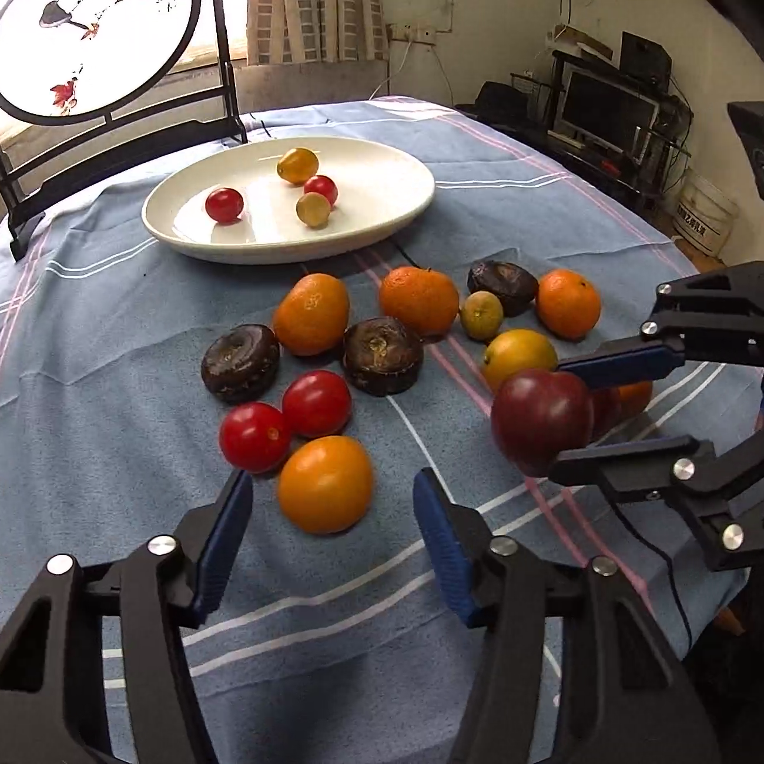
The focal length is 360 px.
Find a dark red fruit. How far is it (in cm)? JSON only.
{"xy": [540, 412], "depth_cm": 10.5}
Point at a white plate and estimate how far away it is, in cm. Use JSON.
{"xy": [384, 187], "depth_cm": 30.2}
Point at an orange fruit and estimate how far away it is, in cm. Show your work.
Location: (325, 483)
Edges: (277, 498), (372, 474)
Span in pixels = √((372 - 277)² + (498 - 474)²) = 98 px
Physical span ≈ 3.6 cm
Distance = focal length × physical span / span in pixels = 360 × 3.6 / 98 = 13.2 cm
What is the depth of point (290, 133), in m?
0.464
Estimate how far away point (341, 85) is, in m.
0.899
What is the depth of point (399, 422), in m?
0.165
